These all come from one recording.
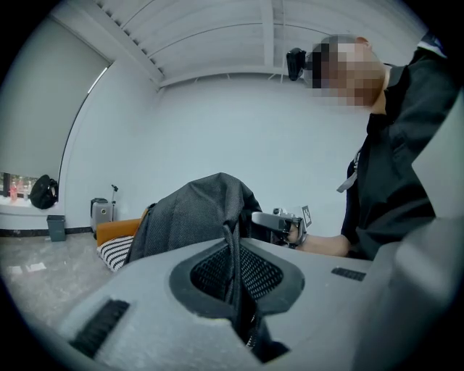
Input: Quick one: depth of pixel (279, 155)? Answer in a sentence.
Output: From the lens, pixel (279, 155) is about 100.1 cm away.
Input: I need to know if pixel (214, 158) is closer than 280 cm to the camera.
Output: yes
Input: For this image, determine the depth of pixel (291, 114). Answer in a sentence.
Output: Relative to the camera, pixel (291, 114) sits at a depth of 100.1 cm.
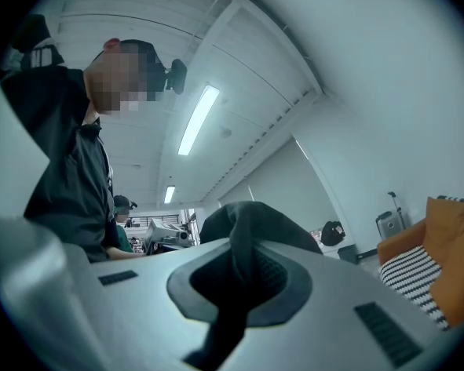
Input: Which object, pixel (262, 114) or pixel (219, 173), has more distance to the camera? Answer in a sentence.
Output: Of pixel (262, 114) and pixel (219, 173), the camera is farther from pixel (219, 173).
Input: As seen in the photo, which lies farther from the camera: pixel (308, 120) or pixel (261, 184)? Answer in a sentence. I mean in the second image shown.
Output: Of pixel (308, 120) and pixel (261, 184), the one sitting further away is pixel (261, 184).
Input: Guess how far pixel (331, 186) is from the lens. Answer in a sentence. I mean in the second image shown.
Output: The depth of pixel (331, 186) is 151.5 cm.
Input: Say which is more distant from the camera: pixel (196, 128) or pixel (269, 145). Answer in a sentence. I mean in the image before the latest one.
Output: Between pixel (269, 145) and pixel (196, 128), the one that lies farther from the camera is pixel (196, 128).
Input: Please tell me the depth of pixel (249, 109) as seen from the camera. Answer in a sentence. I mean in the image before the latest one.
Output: The distance between the lens and pixel (249, 109) is 110.8 cm.
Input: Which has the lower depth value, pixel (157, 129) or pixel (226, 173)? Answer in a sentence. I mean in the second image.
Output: Comparing pixel (157, 129) with pixel (226, 173), the nearer to the camera is pixel (157, 129).
